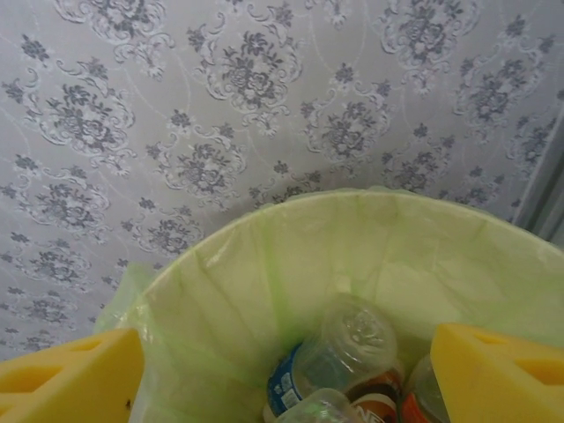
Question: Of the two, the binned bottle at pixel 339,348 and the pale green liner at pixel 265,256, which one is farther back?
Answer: The binned bottle.

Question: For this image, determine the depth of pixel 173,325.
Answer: 0.205 m.

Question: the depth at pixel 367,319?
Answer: 0.289 m.

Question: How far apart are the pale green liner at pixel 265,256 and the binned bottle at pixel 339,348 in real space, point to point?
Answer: 0.117 m.

